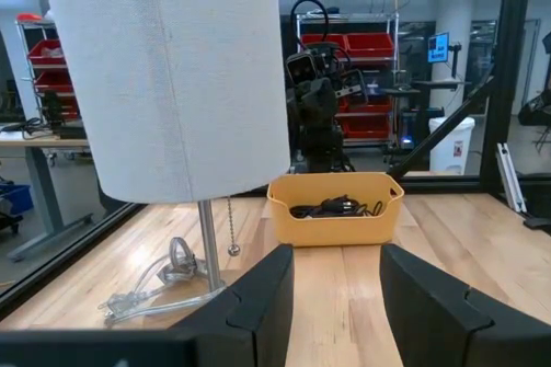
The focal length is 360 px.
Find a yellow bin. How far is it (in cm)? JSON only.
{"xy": [298, 190], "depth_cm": 63.9}
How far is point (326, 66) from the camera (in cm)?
60.3
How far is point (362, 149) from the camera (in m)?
4.922
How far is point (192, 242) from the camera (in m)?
0.572
